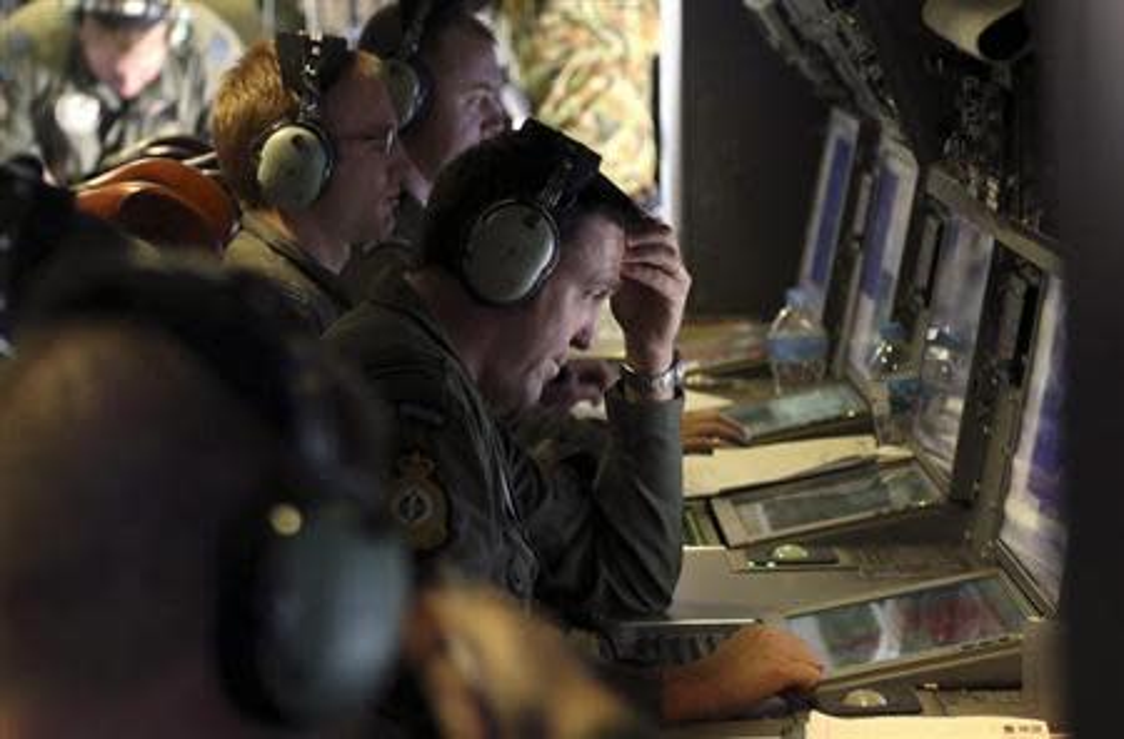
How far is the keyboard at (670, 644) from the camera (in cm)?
456.7
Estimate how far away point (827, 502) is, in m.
5.633
